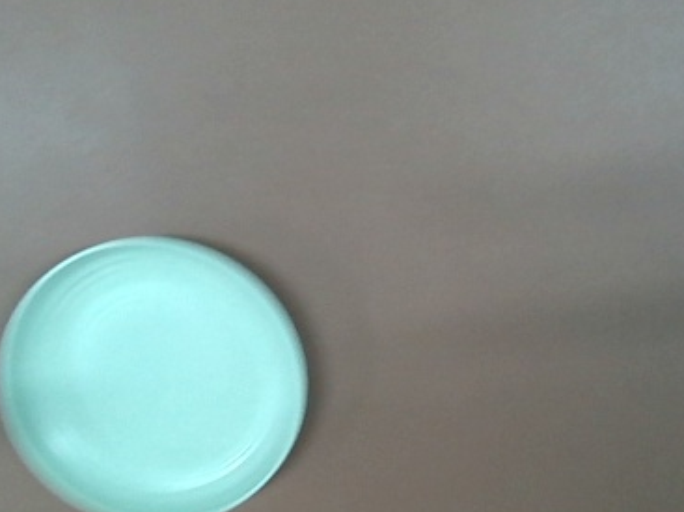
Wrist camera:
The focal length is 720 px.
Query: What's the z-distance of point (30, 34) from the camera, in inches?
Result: 18.3
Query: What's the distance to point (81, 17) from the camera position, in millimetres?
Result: 466
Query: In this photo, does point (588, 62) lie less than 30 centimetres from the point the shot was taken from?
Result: no
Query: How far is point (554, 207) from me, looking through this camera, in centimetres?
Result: 49.4
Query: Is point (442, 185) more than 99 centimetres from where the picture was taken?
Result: no
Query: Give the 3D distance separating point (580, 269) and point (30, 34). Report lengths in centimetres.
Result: 39.0
